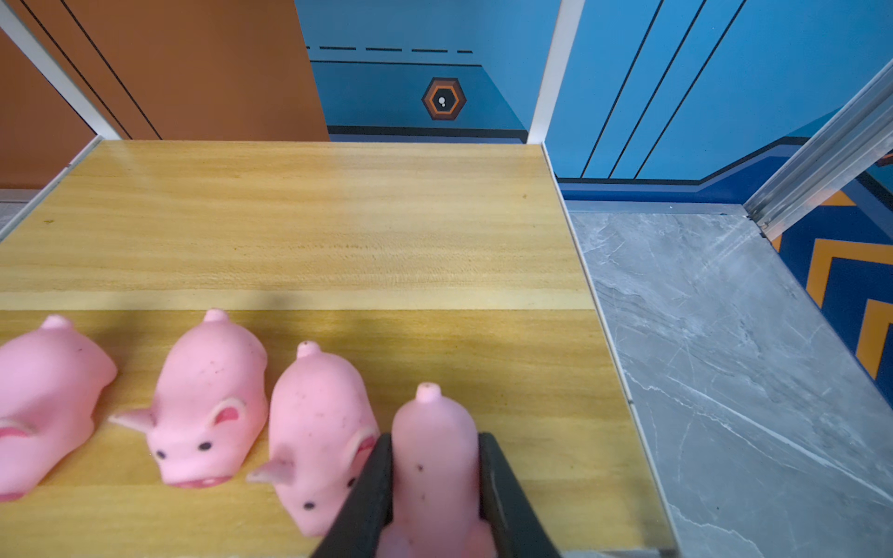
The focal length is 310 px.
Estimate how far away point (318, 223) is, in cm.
16.5
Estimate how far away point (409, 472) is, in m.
0.08
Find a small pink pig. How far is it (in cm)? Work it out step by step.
Location: (203, 421)
Edge pixels: (162, 368), (251, 446)
Size in pixels = sqrt((251 - 162)^2 + (446 - 368)^2) = 118 px
Physical size ≈ 3.6 cm
Depth = focal length * physical size / size in pixels = 310 * 3.6 / 118 = 9.5 cm
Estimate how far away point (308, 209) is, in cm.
17.1
